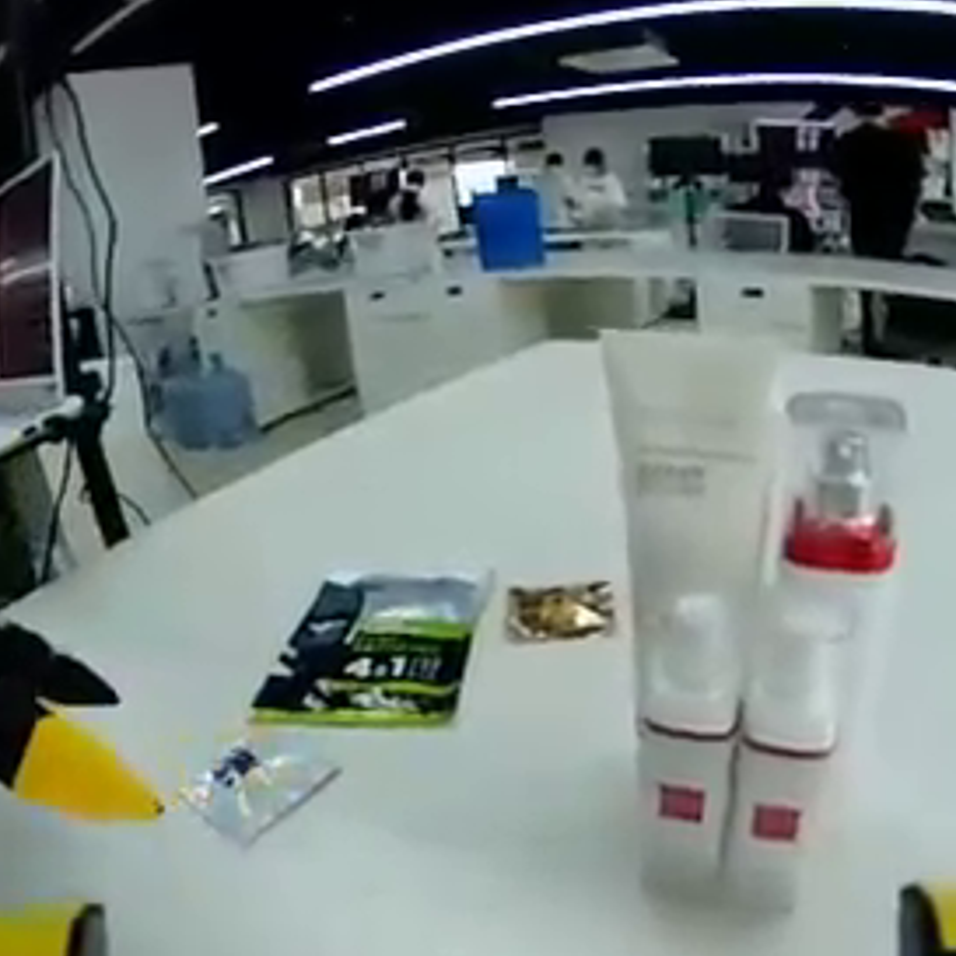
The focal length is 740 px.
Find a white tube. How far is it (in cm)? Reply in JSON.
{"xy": [691, 397], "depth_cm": 21.6}
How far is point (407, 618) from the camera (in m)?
0.44
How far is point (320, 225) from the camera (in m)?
5.01
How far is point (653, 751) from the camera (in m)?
0.22
